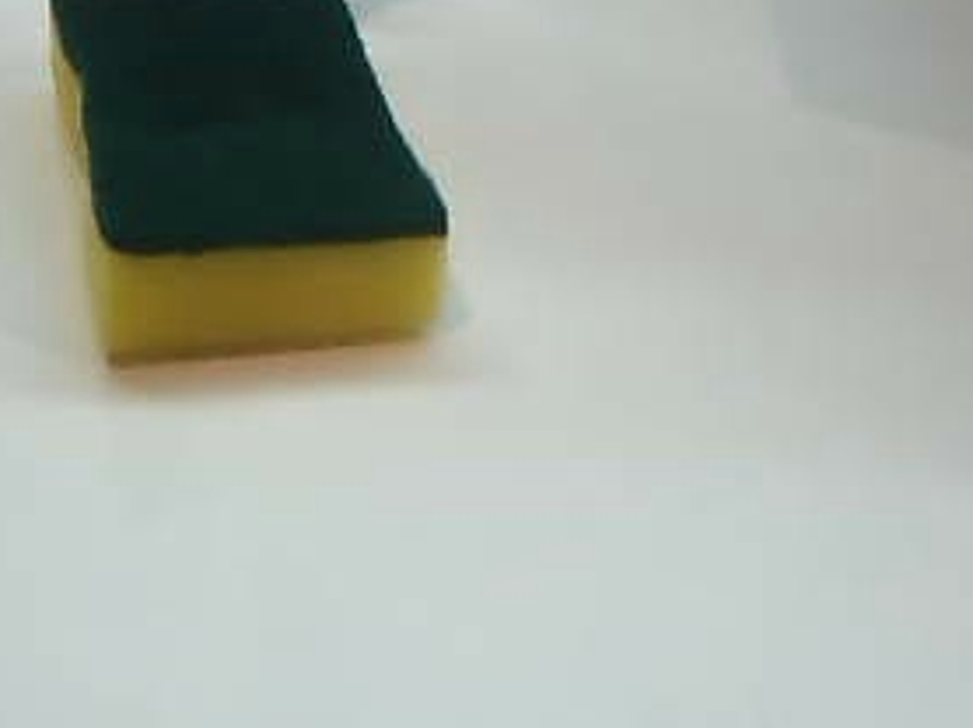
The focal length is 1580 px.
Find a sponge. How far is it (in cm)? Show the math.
Pixel: (267, 211)
Endpoints: (90, 171), (404, 145)
Span in the image = √((404 - 90)² + (171 - 145)²) = 315 px
True span ≈ 6.6 cm
Distance from the camera = focal length · true span / span in the image = 1580 · 6.6 / 315 = 33.1 cm
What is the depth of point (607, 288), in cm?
35.3
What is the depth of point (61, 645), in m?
0.263
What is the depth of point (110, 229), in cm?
30.1
